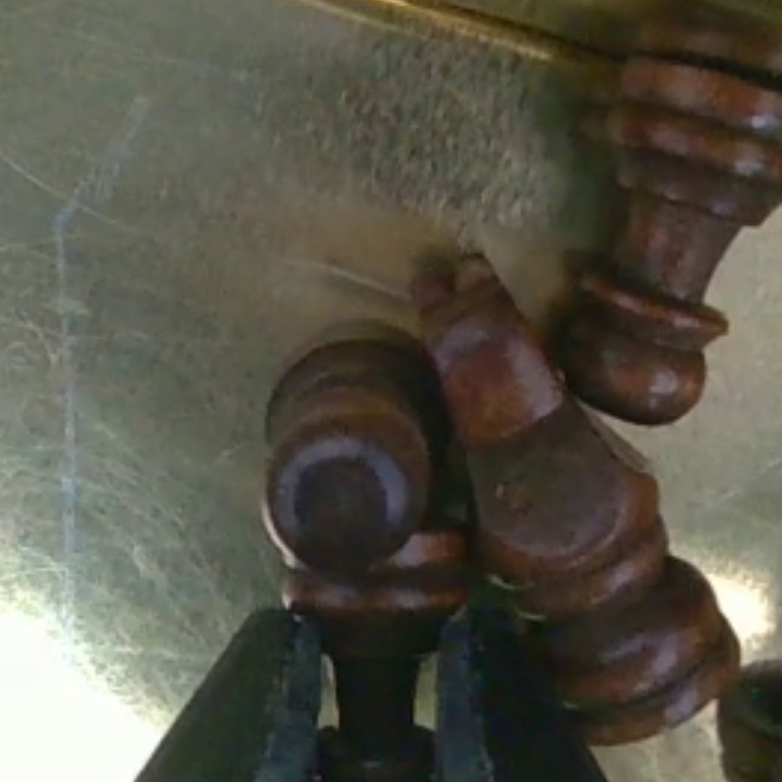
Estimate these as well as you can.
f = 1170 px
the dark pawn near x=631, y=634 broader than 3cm No
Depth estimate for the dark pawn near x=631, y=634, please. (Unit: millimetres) 87
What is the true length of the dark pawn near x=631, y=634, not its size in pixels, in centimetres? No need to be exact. 4
